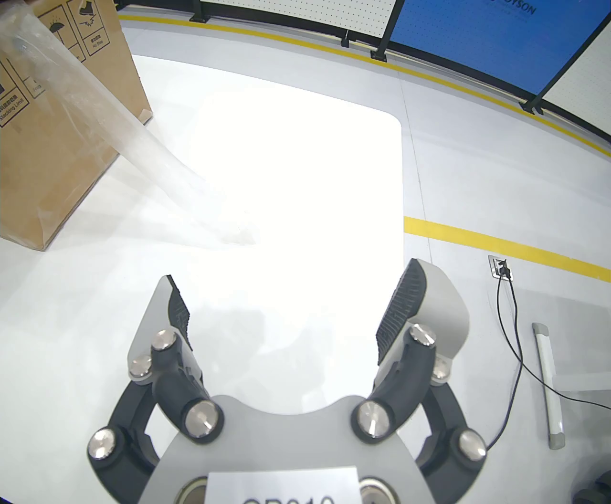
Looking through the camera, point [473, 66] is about 1.724m away.
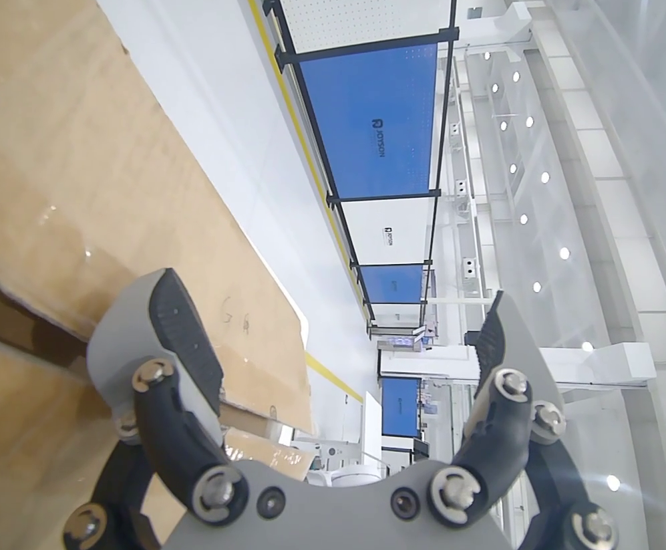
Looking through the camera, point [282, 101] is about 2.176m away.
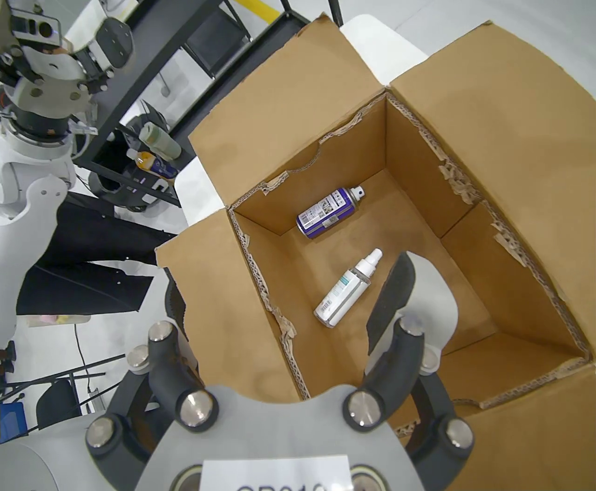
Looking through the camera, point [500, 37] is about 0.189m away.
